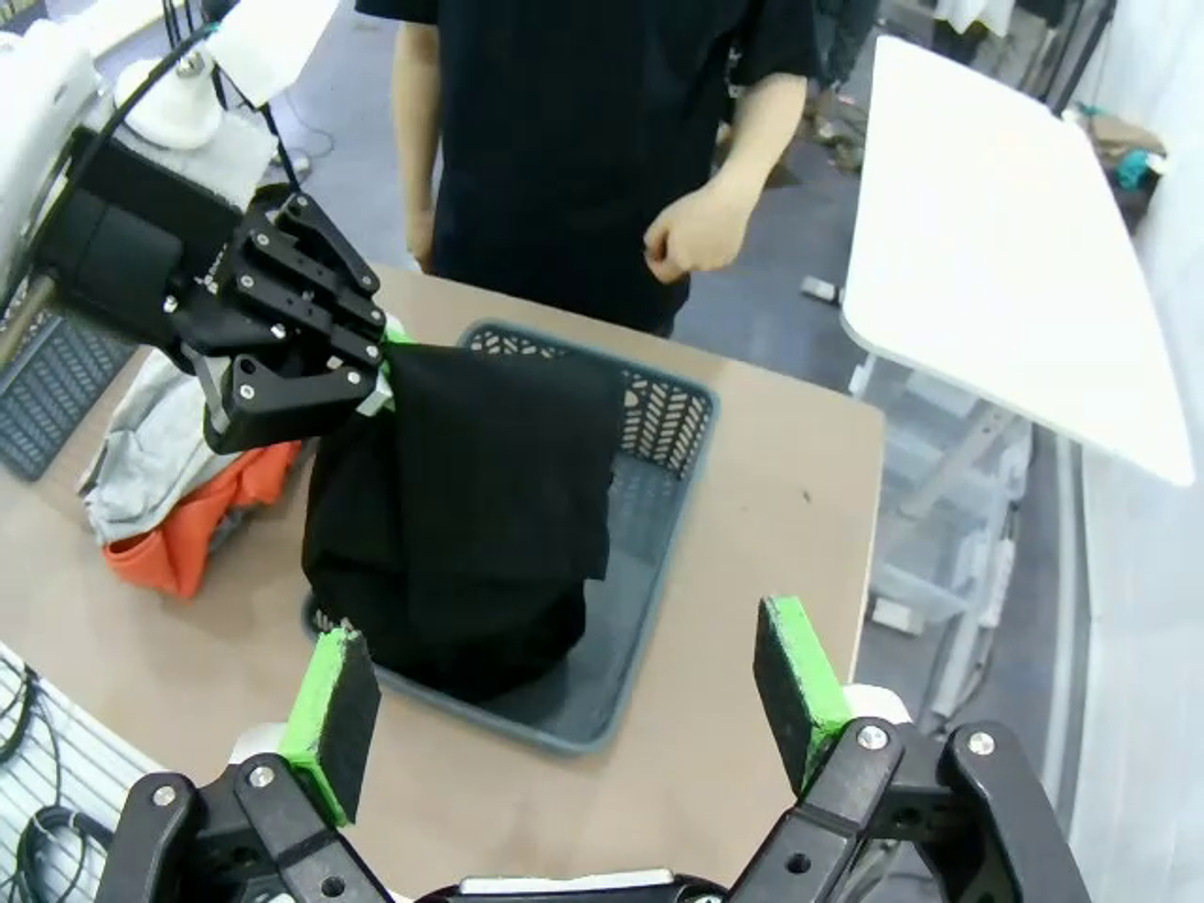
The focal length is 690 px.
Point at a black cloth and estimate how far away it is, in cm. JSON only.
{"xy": [458, 537], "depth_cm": 28.1}
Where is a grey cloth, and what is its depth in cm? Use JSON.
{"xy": [153, 459], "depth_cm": 52.5}
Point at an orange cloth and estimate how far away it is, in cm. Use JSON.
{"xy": [160, 559], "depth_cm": 50.1}
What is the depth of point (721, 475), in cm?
64.5
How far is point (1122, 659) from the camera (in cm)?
124.8
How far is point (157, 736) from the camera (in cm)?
47.5
